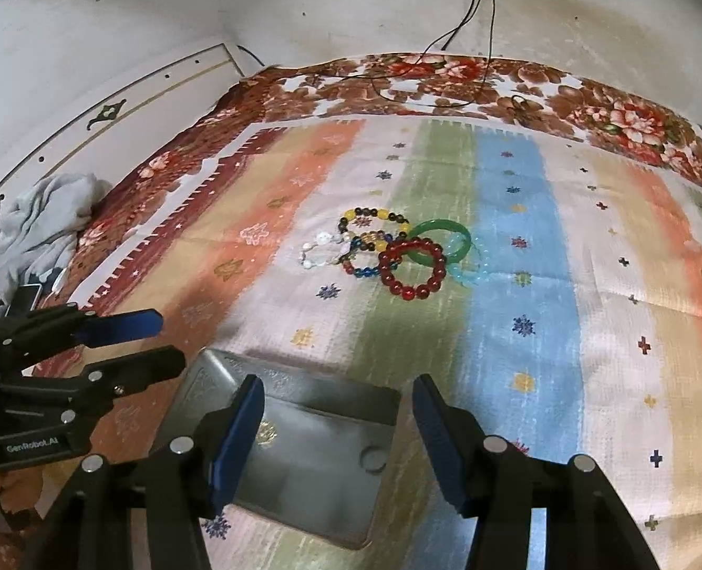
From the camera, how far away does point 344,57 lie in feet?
2.991

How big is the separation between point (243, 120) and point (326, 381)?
0.808 m

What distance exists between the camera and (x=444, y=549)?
0.490 feet

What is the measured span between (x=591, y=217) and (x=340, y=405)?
40.2 centimetres

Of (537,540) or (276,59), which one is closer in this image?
(537,540)

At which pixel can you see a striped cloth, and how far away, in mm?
[576, 331], 245 mm

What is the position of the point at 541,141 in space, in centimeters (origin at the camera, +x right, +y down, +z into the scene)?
(37.1, -28.5, 50.4)

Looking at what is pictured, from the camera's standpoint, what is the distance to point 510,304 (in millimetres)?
278

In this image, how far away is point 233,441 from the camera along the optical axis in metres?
0.078

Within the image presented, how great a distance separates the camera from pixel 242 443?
0.085 m

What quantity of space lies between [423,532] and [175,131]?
3.639 ft

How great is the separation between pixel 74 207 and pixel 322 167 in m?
0.519

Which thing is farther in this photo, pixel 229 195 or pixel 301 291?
pixel 229 195

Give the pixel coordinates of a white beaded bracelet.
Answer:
[321,250]

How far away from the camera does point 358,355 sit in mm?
266

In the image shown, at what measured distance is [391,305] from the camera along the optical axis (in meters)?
0.298

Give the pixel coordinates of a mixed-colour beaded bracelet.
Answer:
[373, 226]

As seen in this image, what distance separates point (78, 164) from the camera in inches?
22.90

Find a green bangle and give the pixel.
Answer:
(445, 240)

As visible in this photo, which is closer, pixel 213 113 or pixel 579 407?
pixel 579 407

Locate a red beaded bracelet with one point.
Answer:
(413, 274)

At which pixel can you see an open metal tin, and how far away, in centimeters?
(318, 462), 20.7 centimeters

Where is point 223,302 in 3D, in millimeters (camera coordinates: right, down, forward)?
(-136, 18, 327)
